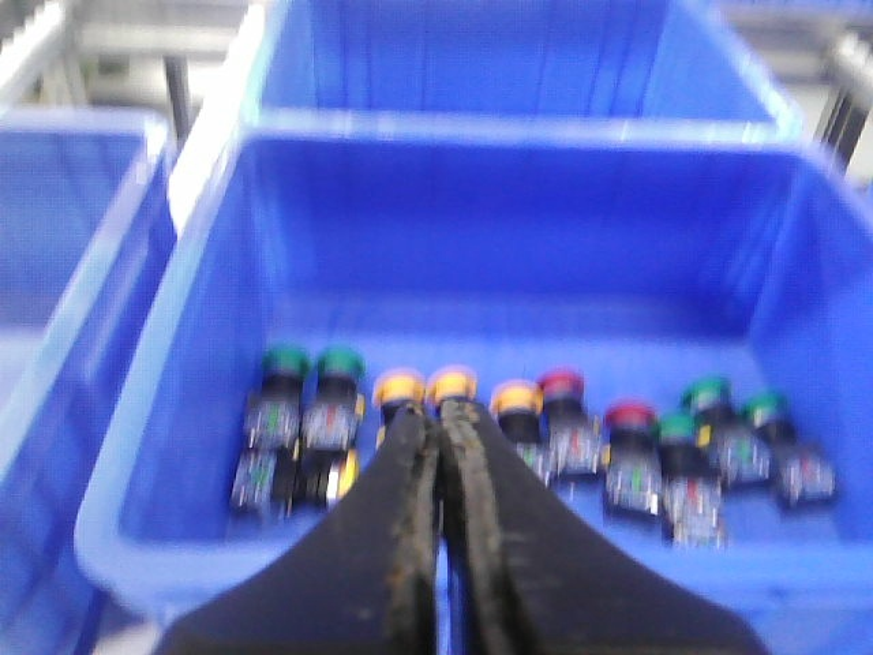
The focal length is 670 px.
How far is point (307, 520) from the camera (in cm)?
42.5
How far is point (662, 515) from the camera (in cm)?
42.9
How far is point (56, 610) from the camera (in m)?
0.333
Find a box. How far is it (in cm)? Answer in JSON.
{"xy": [649, 265], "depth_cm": 56.2}
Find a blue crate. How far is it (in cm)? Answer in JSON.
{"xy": [592, 64], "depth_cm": 77.5}
